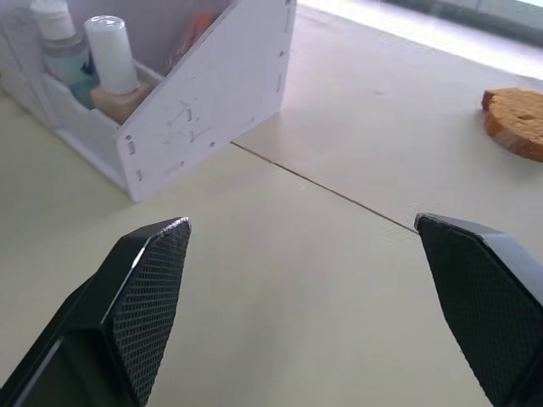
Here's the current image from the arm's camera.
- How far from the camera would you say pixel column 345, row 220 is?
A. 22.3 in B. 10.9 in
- B. 10.9 in
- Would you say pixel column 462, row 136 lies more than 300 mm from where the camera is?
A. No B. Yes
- B. Yes
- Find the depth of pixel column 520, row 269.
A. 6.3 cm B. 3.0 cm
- A. 6.3 cm
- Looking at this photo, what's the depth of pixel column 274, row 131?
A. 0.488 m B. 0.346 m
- B. 0.346 m
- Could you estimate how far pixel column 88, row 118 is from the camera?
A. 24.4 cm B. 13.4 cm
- A. 24.4 cm
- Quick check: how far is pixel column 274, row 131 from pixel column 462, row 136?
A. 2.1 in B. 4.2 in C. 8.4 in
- C. 8.4 in
